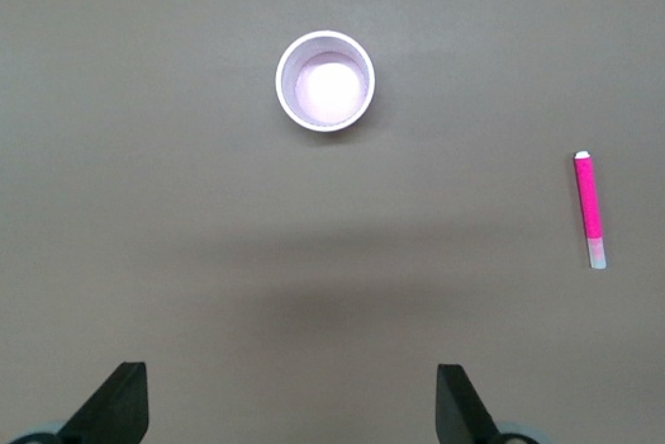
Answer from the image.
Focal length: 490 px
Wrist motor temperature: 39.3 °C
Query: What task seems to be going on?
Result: The robot may be about to pick up the pink marker-like stick and put it in the cup, though it hasn't grasped anything yet.
Query: left/right distance from the fingertips to the spot at column 323, row 81
Tell me briefly.
Result: It comes to 0.3 in right.
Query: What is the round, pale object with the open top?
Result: A cup
Query: In the image, to point at the spot at column 323, row 81, up or down for the end effector? Tell me briefly.
Result: Up from the camera's view.
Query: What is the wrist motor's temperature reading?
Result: 39.3 °C
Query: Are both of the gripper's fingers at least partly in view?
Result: Yes, both dark fingers are partly in view at the bottom of the photo.
Query: How far does the TCP still need to travel forward to reach the level of the spot at column 323, row 81? Tell me briefly.
Result: Still 14.9 in.
